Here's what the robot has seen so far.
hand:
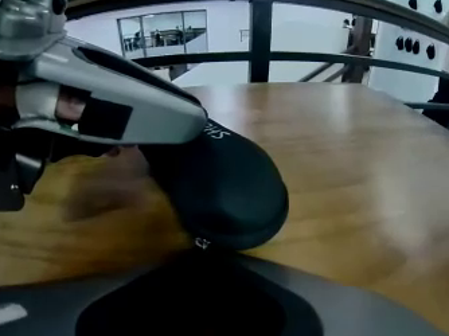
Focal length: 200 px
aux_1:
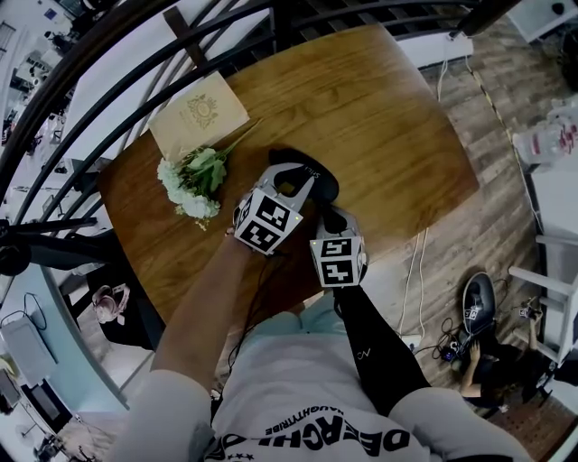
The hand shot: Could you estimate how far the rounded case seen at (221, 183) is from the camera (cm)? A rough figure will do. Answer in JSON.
{"value_cm": 11}
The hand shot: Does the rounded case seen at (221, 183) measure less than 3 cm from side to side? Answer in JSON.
{"value": false}
